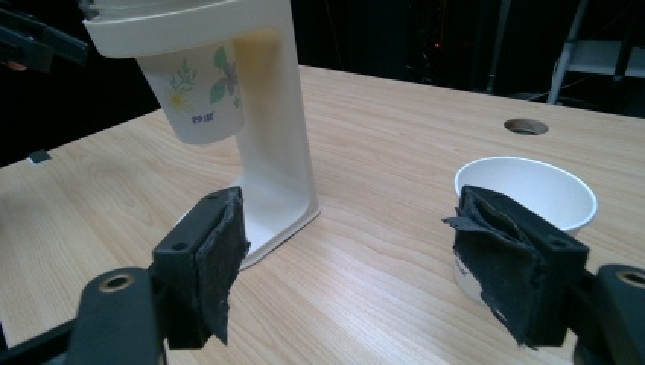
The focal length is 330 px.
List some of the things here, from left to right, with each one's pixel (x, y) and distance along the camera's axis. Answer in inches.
1. white paper cup: [196, 88]; 8.4 in
2. white cup dispenser: [218, 70]; 8.5 in
3. white paper cup: [552, 193]; 8.3 in

